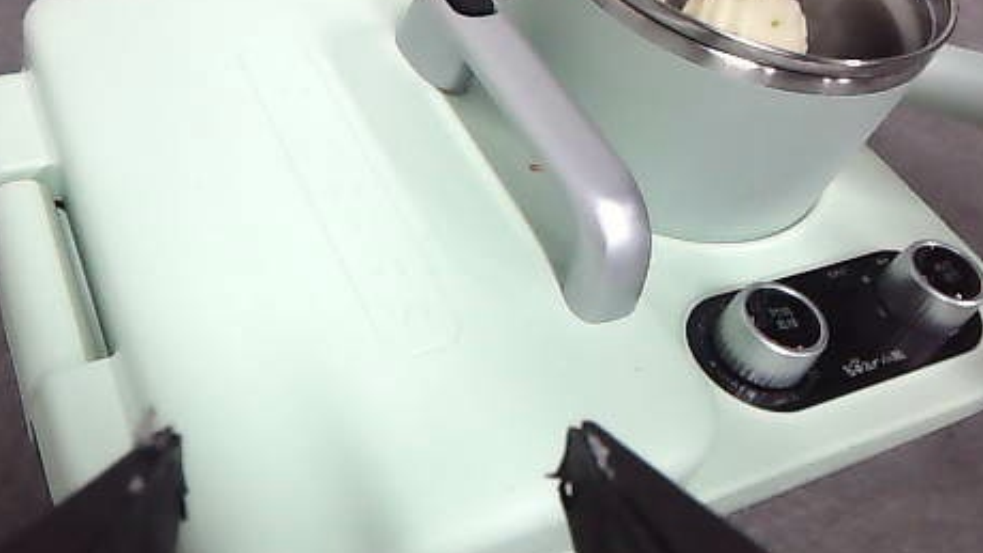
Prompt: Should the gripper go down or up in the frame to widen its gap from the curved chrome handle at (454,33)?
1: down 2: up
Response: 1

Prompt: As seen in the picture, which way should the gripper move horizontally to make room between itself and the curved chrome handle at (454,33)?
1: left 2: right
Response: 1

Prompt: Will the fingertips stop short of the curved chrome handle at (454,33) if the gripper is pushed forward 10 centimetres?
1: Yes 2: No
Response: 1

